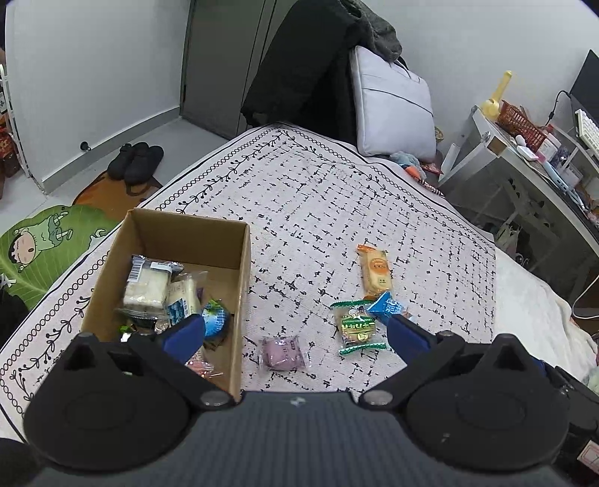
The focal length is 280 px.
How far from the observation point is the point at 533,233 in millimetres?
823

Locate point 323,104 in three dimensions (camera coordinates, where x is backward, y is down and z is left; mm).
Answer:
(-587, -339, -62)

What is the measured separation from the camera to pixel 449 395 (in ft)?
0.179

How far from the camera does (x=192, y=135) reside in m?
1.340

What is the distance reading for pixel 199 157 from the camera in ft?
4.056

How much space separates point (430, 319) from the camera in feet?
1.262

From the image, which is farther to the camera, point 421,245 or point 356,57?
point 356,57

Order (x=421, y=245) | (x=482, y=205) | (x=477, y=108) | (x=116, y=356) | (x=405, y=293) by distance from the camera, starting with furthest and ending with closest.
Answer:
(x=482, y=205)
(x=477, y=108)
(x=421, y=245)
(x=405, y=293)
(x=116, y=356)

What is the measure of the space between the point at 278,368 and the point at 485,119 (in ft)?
2.509

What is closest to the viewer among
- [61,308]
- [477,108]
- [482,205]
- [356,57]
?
[61,308]

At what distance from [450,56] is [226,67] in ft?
3.275

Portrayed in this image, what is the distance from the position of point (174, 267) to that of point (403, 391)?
30.0 cm

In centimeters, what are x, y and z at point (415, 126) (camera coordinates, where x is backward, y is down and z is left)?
(-66.8, -34.2, -32.8)

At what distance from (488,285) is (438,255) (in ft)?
0.470

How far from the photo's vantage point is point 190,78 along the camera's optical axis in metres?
1.243

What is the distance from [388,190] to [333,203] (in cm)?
15.2

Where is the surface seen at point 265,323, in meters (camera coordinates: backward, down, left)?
(-0.343, 0.093, 0.039)

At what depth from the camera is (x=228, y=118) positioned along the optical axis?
1297 millimetres

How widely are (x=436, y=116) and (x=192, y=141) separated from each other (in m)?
1.157

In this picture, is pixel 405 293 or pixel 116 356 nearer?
pixel 116 356

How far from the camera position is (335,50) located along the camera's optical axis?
48.7 centimetres

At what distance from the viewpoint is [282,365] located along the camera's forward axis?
11.56 inches
